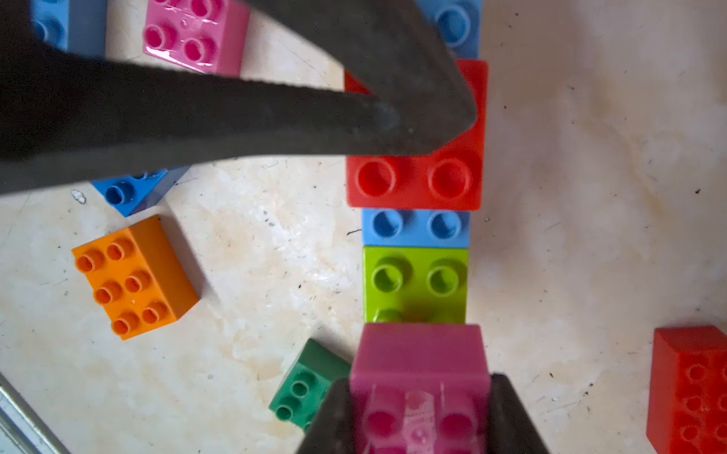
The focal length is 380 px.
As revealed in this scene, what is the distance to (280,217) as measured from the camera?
200 millimetres

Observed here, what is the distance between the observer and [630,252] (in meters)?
0.176

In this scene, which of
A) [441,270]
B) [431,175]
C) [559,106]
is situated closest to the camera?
[431,175]

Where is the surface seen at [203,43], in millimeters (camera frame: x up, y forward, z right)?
(70, 159, -64)

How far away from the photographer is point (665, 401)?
0.594 ft

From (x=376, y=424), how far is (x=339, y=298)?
4.71 inches

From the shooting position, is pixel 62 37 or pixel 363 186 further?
pixel 62 37

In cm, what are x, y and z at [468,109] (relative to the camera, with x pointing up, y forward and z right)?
(2.0, 6.6, 1.9)

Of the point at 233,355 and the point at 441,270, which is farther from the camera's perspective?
the point at 233,355

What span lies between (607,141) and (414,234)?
0.122m

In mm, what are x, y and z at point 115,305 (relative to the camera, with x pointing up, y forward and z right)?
(-34, 206, -118)

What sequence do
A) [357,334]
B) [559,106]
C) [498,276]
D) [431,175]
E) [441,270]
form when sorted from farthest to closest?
[357,334] → [498,276] → [559,106] → [441,270] → [431,175]

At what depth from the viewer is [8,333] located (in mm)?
246

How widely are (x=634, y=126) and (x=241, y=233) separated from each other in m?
0.198

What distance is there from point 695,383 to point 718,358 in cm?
1.6

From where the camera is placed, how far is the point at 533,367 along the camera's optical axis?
7.95 inches

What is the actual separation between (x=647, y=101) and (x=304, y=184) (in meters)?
0.167

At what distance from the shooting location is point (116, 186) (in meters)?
0.182

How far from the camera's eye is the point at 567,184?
172 millimetres

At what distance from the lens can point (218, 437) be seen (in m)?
0.245

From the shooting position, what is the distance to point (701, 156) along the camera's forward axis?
15.8cm

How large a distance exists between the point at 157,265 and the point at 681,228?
257mm
